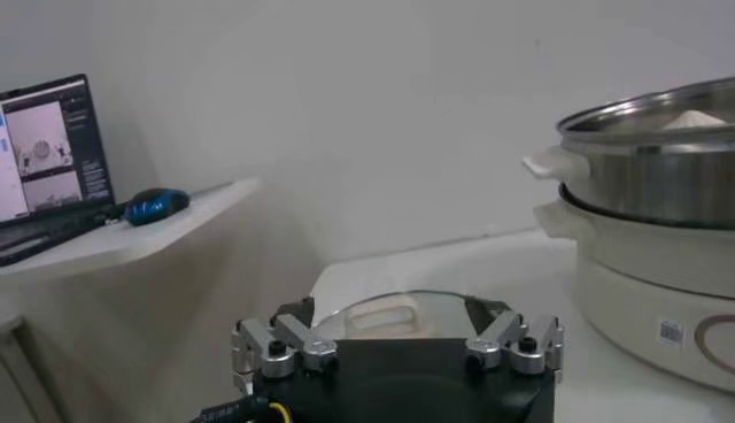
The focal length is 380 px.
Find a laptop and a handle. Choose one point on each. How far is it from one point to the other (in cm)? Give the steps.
Laptop: pixel (57, 200), depth ~ 72.7 cm
Handle: pixel (555, 163), depth ~ 36.0 cm
Difference in the image plane ~ 78.7 cm
Depth difference = 72.7 - 36.0 = 36.7 cm
Straight-line distance = sqrt(difference in the image plane**2 + depth difference**2) = sqrt(78.7**2 + 36.7**2) = 86.8 cm
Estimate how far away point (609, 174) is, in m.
0.32
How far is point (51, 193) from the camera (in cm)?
72.9
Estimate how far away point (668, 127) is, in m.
0.42
